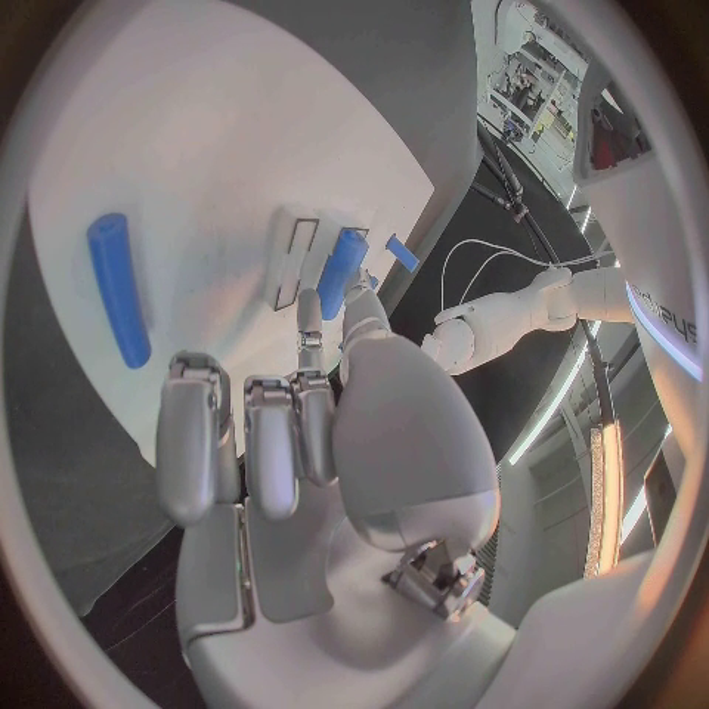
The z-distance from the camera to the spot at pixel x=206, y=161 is 5.0 cm.
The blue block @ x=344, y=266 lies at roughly 13.7 cm from the camera.
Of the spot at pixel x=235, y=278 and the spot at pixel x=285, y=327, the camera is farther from the spot at pixel x=285, y=327.
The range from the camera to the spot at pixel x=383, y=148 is 12.2 cm.
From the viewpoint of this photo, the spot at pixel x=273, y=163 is 7.3 cm away.
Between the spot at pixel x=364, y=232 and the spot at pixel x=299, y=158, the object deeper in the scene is the spot at pixel x=364, y=232.
